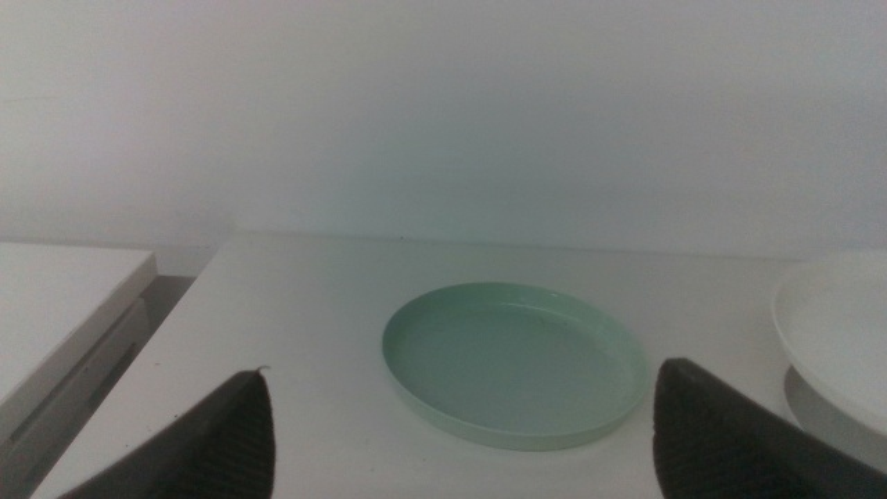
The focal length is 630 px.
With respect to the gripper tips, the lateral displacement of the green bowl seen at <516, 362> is 5.1 cm to the right.
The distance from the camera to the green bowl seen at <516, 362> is 46.8 cm.
